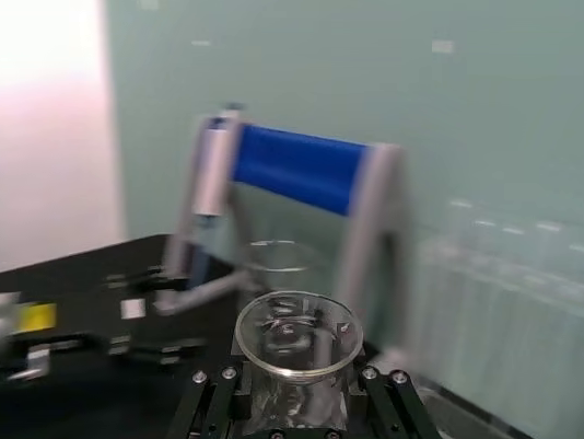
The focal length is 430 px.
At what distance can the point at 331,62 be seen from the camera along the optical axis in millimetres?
519

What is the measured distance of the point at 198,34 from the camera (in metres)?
0.70

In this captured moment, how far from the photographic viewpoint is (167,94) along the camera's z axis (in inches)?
32.02

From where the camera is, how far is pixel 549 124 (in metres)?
0.37

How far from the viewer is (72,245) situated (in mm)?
1069

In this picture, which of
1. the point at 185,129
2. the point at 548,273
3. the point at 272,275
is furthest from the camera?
the point at 185,129

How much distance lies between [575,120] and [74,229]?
41.51 inches

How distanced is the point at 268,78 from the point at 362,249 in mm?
326

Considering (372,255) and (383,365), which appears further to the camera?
(383,365)

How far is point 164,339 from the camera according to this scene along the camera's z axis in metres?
0.55

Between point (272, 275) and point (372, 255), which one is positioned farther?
point (272, 275)

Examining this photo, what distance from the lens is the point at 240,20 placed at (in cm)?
62.0

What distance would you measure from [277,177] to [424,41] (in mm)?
206

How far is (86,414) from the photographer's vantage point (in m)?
0.43

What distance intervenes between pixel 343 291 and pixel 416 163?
0.545 feet

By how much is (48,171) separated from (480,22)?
3.102 ft

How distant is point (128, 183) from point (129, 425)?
0.73 metres

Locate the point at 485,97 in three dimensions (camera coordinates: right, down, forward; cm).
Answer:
(17.9, -11.3, 40.0)

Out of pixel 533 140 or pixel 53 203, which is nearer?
pixel 533 140

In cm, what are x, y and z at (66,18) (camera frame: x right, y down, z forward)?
(-49.0, -43.7, 89.5)

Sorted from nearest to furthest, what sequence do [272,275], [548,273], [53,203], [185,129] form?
[548,273], [272,275], [185,129], [53,203]

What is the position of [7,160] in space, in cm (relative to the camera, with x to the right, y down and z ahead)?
(-62.6, -13.0, 91.2)

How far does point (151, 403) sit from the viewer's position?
1.465 feet
